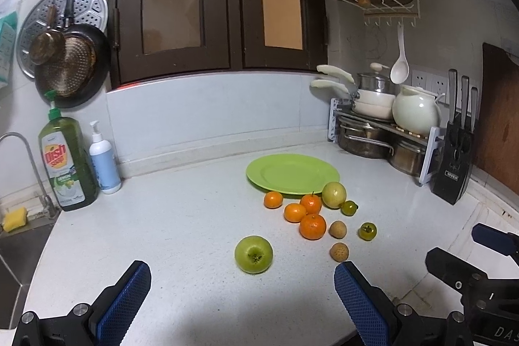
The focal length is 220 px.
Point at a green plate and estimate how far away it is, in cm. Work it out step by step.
Pixel: (294, 174)
Opposite edges: (246, 170), (339, 177)
Span in the image = √((339 − 246)² + (177 − 170)²) = 93 px
Actual span ≈ 22.1 cm
Distance = focal length × actual span / span in the image = 220 × 22.1 / 93 = 52.3 cm
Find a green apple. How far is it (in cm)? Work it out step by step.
Pixel: (254, 253)
Opposite edges: (234, 254), (272, 254)
Span in the image = 272 − 234 = 38 px
Actual span ≈ 4.8 cm
Distance = focal length × actual span / span in the image = 220 × 4.8 / 38 = 27.8 cm
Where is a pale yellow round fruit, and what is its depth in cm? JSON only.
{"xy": [334, 192], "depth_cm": 38.7}
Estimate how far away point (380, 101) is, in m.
0.55
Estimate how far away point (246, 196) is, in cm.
46.2
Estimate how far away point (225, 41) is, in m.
0.56
